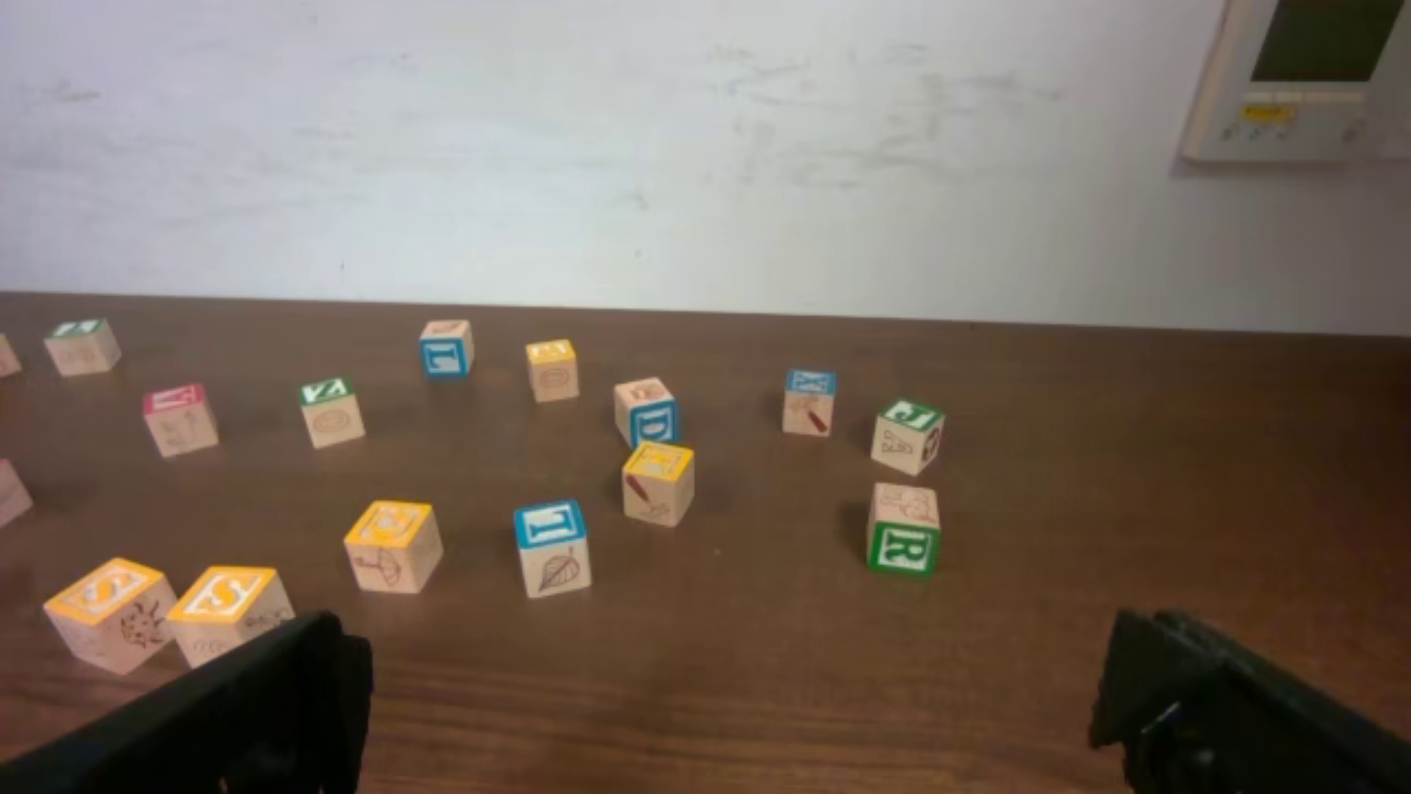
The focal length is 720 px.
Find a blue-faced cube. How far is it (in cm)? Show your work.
Position in the image: (552, 530)
Opposite edges: (546, 503), (562, 592)
Apparent span = √((562 - 546)² + (592 - 503)²) = 90 px
True span ≈ 4.2 cm
Depth = focal length × true span / apparent span = 720 × 4.2 / 90 = 33.6 cm
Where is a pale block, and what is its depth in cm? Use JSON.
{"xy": [232, 605], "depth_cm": 28.6}
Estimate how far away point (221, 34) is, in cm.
54.5
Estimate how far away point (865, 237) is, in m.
0.59
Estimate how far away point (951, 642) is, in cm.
31.1
